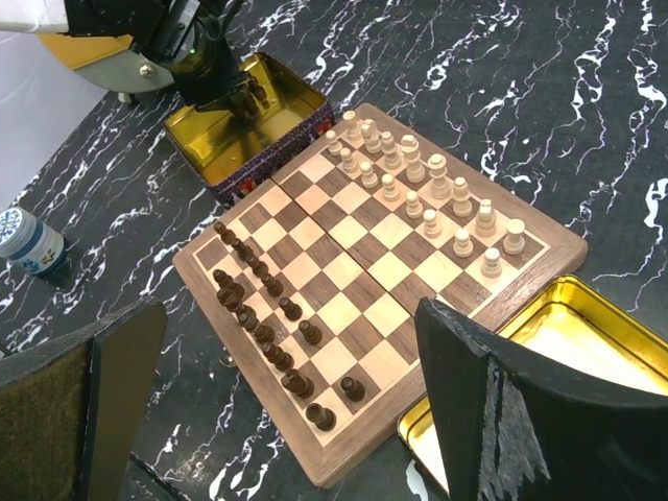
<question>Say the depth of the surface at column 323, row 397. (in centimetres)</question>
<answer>Roughly 36.4 cm</answer>
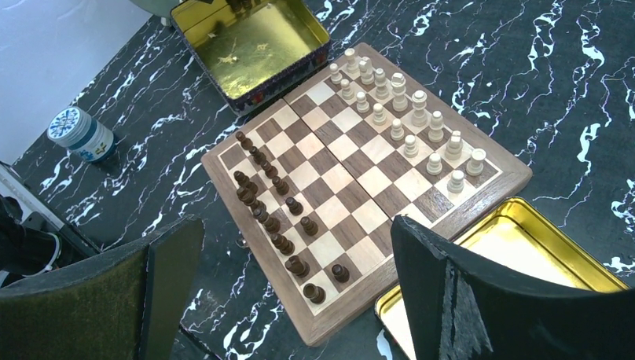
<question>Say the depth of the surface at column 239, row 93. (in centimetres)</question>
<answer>Roughly 51.1 cm</answer>
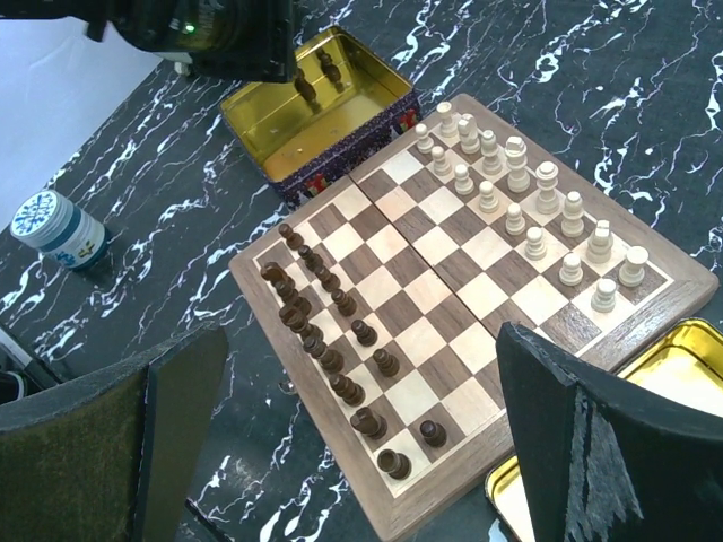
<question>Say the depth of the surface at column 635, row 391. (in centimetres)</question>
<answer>Roughly 8.9 cm</answer>
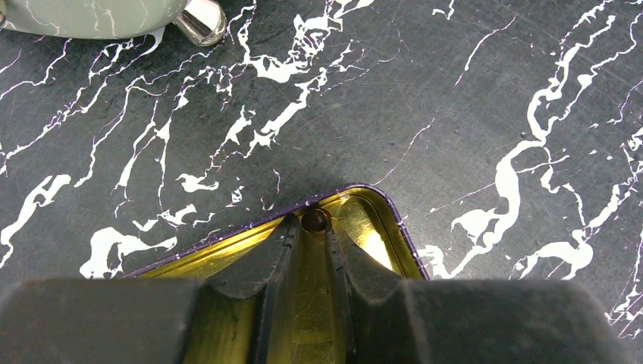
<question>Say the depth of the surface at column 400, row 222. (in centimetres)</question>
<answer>Roughly 15.9 cm</answer>
